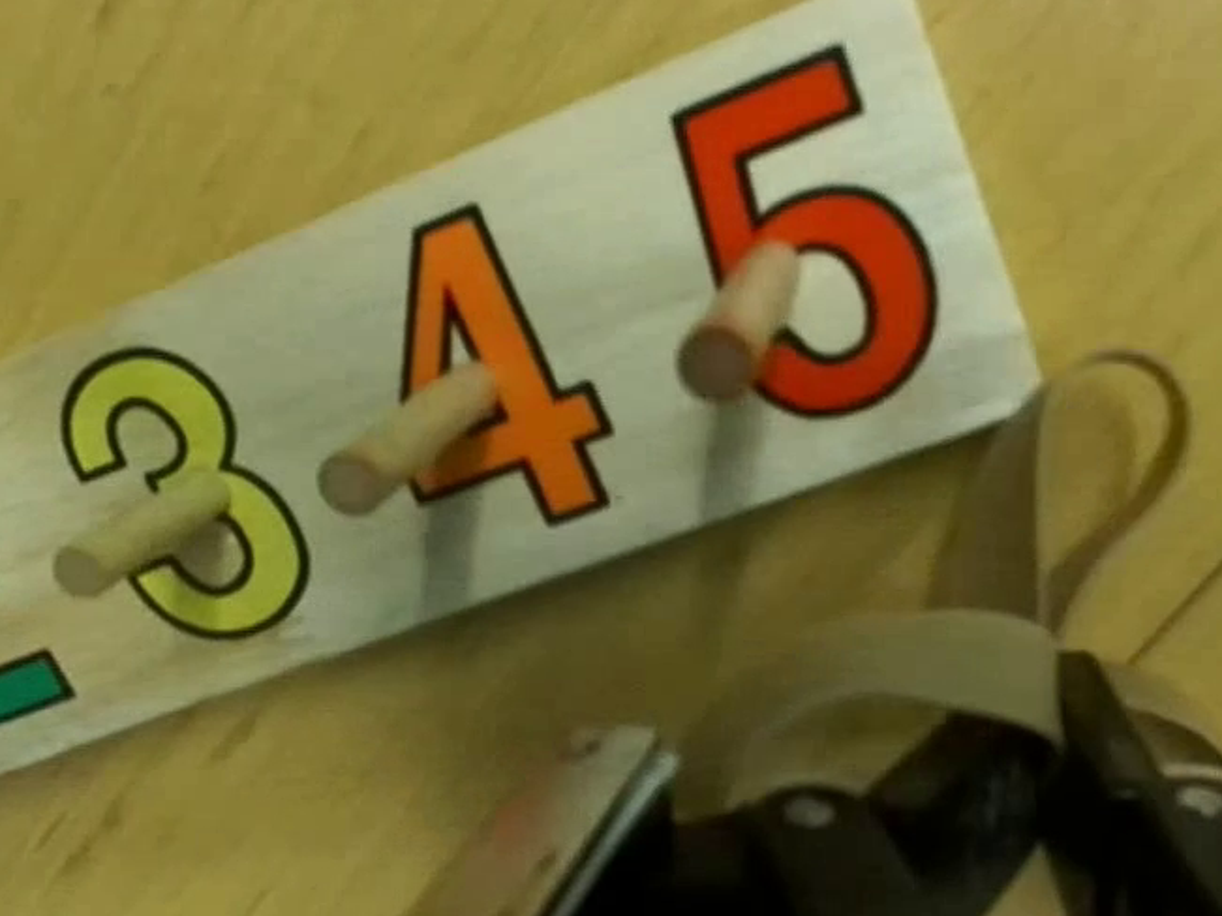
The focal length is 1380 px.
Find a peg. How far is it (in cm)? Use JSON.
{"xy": [449, 404], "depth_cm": 16.4}
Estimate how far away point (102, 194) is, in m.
0.184
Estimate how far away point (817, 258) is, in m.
0.166
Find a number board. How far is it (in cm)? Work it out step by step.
Position in the image: (534, 263)
Edges: (224, 263), (380, 637)
Size in the image = √((380 - 224)² + (637 - 263)²) = 405 px
True size ≈ 5.3 cm
Distance from the camera = focal length · true size / size in the image = 1380 · 5.3 / 405 = 18.1 cm
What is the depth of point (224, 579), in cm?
18.9
